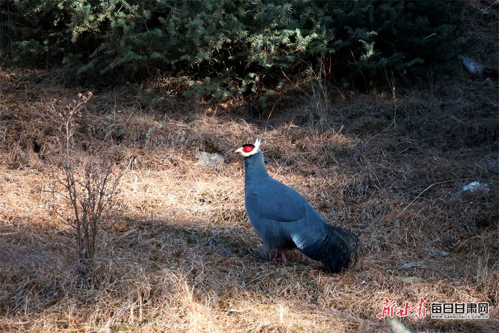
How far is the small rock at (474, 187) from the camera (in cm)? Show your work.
Edges: (458, 190), (489, 189)
Physical size ≈ 33.0 cm
Size in the image = √((489 − 458)² + (190 − 189)²) = 31 px
Focal length ≈ 950 px
Distance from the camera = focal length × physical size ÷ size in the image = 950 × 33.0 ÷ 31 = 1011.3 cm
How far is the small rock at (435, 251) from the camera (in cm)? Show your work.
Edges: (421, 249), (449, 255)
Physical size ≈ 26.9 cm
Size in the image = √((449 − 421)² + (255 − 249)²) = 29 px
Distance from the camera = focal length × physical size ÷ size in the image = 950 × 26.9 ÷ 29 = 881.2 cm
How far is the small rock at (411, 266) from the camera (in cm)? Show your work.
Edges: (399, 267), (427, 266)
Physical size ≈ 24.3 cm
Size in the image = √((427 − 399)² + (267 − 266)²) = 28 px
Distance from the camera = focal length × physical size ÷ size in the image = 950 × 24.3 ÷ 28 = 824.5 cm
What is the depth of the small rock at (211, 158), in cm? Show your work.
Edges: (195, 158), (224, 159)
Physical size ≈ 36.4 cm
Size in the image = √((224 − 195)² + (159 − 158)²) = 29 px
Distance from the camera = focal length × physical size ÷ size in the image = 950 × 36.4 ÷ 29 = 1192.4 cm
